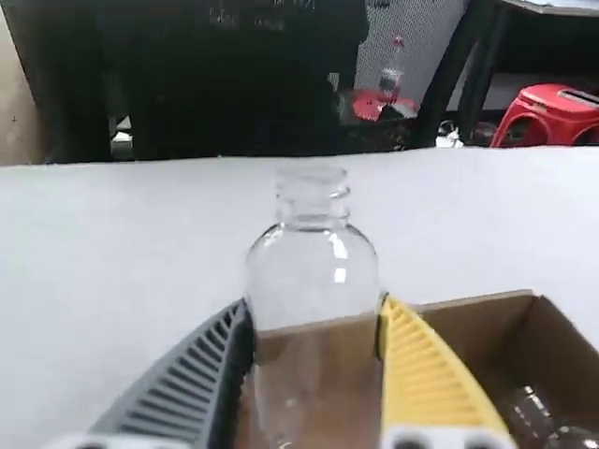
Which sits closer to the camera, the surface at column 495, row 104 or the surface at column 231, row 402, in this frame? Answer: the surface at column 231, row 402
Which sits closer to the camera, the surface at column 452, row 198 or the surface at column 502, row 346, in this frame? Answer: the surface at column 502, row 346
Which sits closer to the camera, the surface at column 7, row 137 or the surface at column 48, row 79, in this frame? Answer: the surface at column 7, row 137
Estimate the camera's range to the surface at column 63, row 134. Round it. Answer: 56 in
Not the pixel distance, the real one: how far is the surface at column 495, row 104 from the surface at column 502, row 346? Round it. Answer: 80 in
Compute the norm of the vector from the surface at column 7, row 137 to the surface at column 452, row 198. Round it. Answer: 45 in
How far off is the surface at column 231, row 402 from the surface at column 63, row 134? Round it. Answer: 62 in
